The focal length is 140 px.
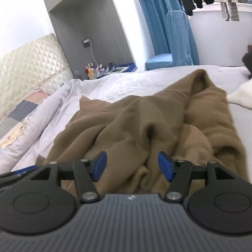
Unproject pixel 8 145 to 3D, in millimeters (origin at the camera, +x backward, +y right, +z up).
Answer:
(-471, -509, -89)

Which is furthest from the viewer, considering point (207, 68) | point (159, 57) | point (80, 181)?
point (159, 57)

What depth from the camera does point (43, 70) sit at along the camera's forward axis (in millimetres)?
945

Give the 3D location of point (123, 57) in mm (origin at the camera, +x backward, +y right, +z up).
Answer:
(-1352, -29, 687)

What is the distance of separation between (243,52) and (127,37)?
165.5cm

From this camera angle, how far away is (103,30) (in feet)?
3.96

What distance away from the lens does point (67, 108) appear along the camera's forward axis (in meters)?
0.72

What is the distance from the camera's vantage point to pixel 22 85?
80.2 cm

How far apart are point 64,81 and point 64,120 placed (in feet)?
2.20

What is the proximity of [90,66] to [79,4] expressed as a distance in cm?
70.8

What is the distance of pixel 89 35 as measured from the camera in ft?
4.21

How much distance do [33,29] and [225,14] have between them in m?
2.01

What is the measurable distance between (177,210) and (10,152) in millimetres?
670

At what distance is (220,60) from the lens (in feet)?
5.29

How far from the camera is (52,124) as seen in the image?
0.64 meters

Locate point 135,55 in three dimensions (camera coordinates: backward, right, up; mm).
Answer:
(-1358, 95, 720)

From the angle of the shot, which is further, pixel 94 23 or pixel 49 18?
pixel 94 23

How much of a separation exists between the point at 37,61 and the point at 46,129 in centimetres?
66.8

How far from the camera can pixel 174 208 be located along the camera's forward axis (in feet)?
0.16

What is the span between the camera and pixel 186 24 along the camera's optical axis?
1143mm

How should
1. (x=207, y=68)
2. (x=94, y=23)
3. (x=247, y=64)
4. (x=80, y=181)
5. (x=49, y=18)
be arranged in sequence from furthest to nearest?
(x=94, y=23), (x=49, y=18), (x=207, y=68), (x=247, y=64), (x=80, y=181)

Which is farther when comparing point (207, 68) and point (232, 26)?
point (232, 26)

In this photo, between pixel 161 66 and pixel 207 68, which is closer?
pixel 207 68
